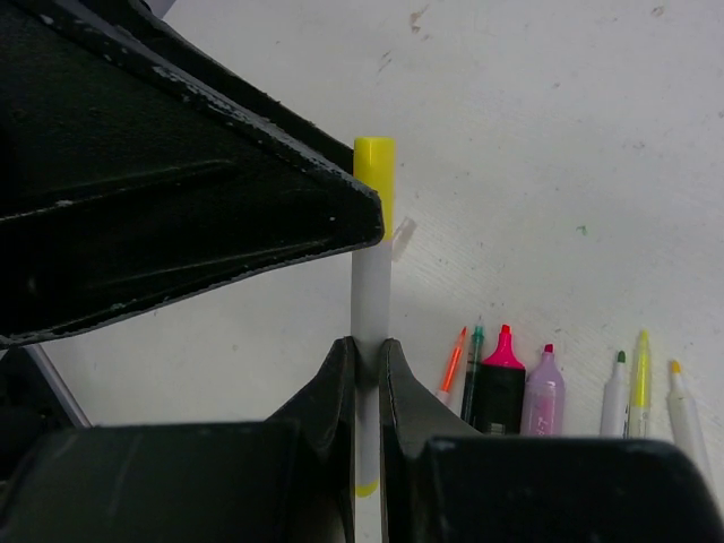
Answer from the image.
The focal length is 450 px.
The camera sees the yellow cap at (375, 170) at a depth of 12.5 centimetres.
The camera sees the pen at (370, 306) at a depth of 13.5 centimetres.
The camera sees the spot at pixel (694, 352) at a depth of 25.4 centimetres.
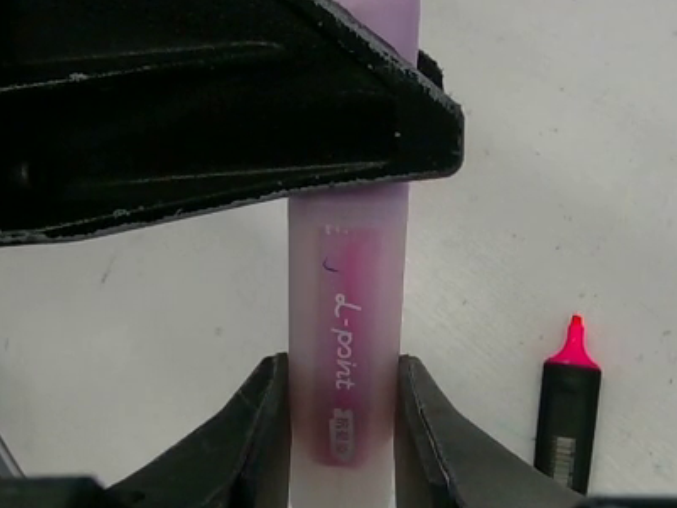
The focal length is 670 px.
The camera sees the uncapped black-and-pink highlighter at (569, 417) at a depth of 30.8 centimetres.
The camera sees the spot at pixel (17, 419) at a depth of 41.7 centimetres.
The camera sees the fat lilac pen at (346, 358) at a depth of 13.1 centimetres.
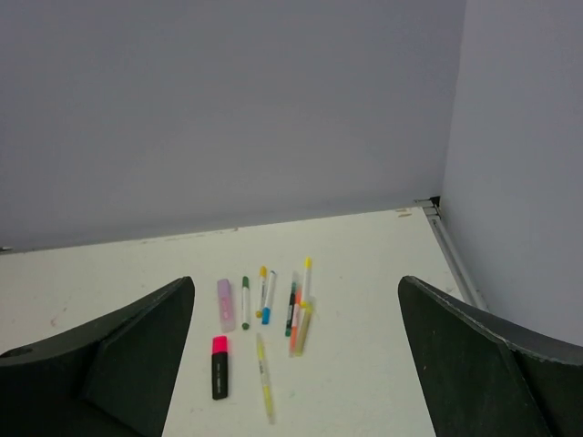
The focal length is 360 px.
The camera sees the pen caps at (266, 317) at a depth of 65.1 centimetres.
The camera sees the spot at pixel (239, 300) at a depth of 69.5 centimetres.
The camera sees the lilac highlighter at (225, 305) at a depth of 68.5 centimetres.
